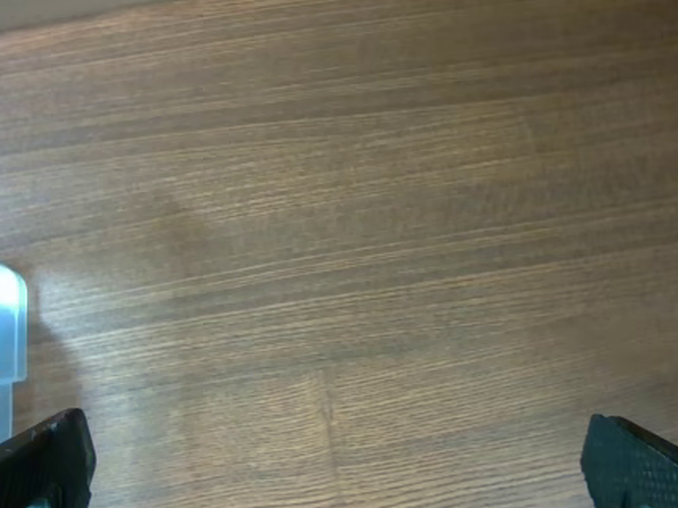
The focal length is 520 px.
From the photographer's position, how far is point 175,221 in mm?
340

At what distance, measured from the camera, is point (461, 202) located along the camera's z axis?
340 millimetres

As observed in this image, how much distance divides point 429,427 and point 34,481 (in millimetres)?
255

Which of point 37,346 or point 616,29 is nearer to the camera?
point 37,346

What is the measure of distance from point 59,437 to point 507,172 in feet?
1.039

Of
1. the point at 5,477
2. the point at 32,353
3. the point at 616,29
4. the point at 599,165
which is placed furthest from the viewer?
the point at 616,29

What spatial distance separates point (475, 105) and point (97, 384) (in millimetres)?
307

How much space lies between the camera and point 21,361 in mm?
314

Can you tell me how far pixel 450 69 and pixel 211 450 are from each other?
299mm

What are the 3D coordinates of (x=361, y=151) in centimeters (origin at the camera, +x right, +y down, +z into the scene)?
(1.5, -7.0, 35.1)

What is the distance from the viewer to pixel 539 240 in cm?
33.2

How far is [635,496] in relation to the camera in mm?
79

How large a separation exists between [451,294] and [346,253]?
71 millimetres

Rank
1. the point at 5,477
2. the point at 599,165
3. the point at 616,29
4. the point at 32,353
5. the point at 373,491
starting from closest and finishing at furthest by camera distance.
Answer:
the point at 5,477 < the point at 373,491 < the point at 32,353 < the point at 599,165 < the point at 616,29

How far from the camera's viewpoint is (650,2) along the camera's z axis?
0.380 m

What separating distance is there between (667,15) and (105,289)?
1.467 ft

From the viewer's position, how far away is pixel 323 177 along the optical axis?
347mm

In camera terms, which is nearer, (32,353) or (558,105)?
(32,353)

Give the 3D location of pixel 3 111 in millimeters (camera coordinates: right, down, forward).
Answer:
(-236, -100, 364)

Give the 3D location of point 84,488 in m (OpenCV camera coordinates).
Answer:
(-0.046, 0.042, 0.094)

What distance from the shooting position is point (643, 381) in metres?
0.307

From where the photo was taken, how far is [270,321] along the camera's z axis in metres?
0.321

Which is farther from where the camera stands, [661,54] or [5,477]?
[661,54]
